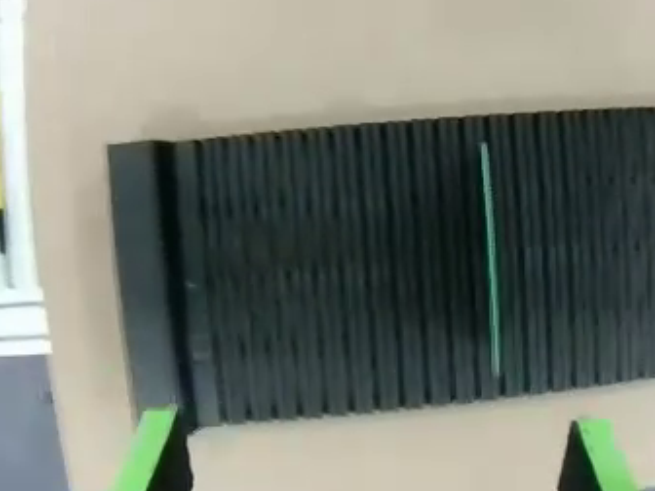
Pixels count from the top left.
### What is the direct line distance between the spot at (x=626, y=36) and the spot at (x=492, y=78) (cm)?
10.3 cm

### How far off is the spot at (x=435, y=0) from the spot at (x=601, y=367) (cm)?
26.1 cm

### Please tell me the depth of the spot at (x=190, y=110) as seen from the camera. [cm]
43.0 cm

### What's the distance from my viewpoint to the spot at (x=435, y=0) (cm)?
42.7 cm

### If I'm looking through this camera, how far away is the spot at (x=307, y=324) (cm)?
41.9 cm

### The spot at (x=626, y=36) is how far from the camera (cm)?
42.8 cm

### For this image, determine the depth of the spot at (x=492, y=78). [cm]
43.1 cm

### Could you work out the distance between the spot at (x=190, y=110) and the spot at (x=488, y=207) (cm)?
19.6 cm

